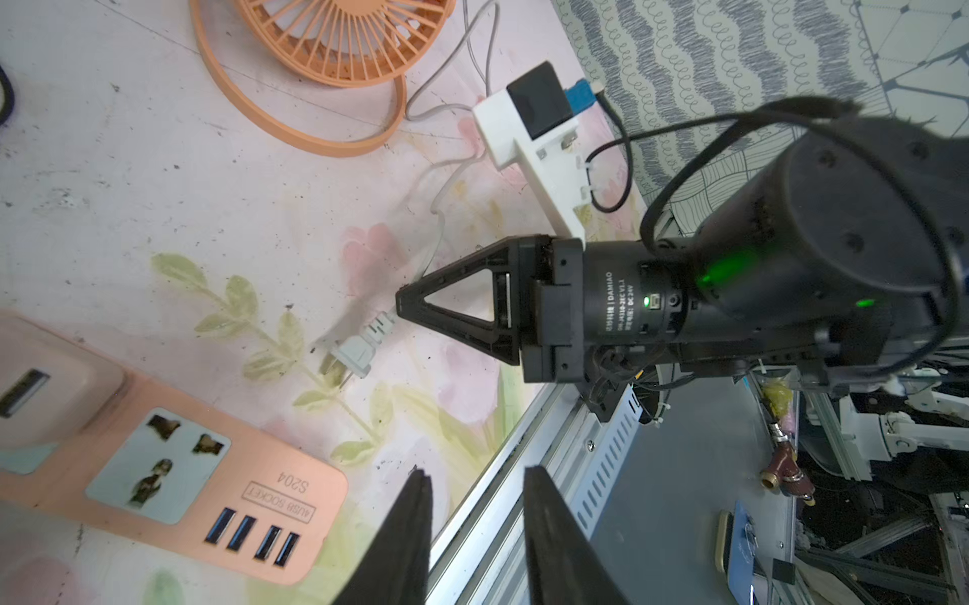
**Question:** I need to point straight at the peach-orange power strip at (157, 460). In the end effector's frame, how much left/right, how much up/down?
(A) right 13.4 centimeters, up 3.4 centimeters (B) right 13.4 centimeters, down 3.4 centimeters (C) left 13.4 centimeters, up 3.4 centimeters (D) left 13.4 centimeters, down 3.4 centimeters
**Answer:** (D) left 13.4 centimeters, down 3.4 centimeters

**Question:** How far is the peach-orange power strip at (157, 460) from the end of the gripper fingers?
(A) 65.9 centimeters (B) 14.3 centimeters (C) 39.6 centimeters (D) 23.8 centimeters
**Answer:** (B) 14.3 centimeters

